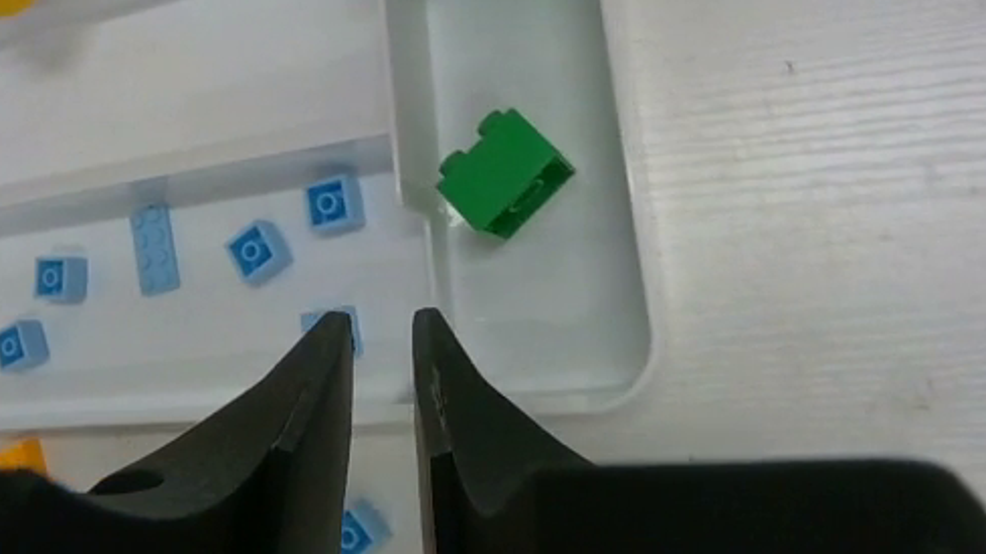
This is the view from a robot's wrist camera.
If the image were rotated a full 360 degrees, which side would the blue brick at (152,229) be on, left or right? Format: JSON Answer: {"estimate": "left"}
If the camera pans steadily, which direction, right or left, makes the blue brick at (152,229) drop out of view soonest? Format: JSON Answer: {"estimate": "right"}
